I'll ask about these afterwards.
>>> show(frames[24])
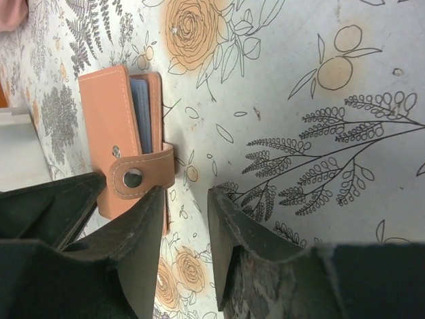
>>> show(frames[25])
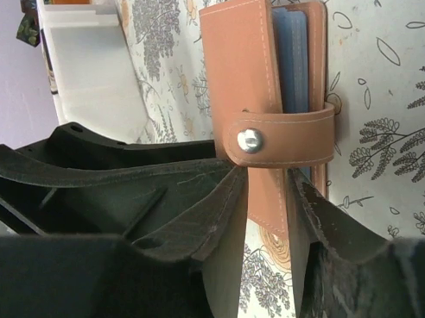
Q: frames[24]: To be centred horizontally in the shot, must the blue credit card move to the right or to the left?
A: right
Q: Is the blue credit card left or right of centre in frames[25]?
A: right
